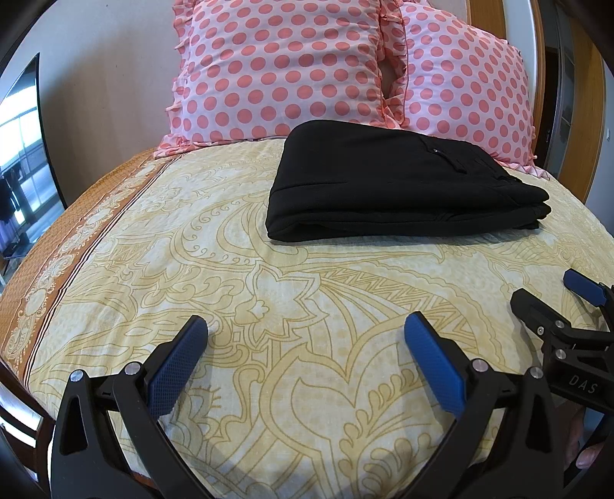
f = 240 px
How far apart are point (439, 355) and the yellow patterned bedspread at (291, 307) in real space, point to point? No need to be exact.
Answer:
Somewhere around 8 centimetres.
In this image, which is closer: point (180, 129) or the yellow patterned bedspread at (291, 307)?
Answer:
The yellow patterned bedspread at (291, 307) is closer to the camera.
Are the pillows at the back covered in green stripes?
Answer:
No, pink polka dots.
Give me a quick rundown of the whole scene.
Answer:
A bed with a yellow patterned cover fills most of the view, with a folded black garment lying on it and two polka-dot pillows behind. Black grippers with blue pads reach in from the bottom and right edges. A dark screen is partly visible on the left.
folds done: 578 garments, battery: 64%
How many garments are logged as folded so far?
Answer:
578 garments
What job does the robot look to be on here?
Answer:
It looks to be folding a black garment on a bed.
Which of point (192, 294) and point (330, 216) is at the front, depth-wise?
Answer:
Point (192, 294) is closest.
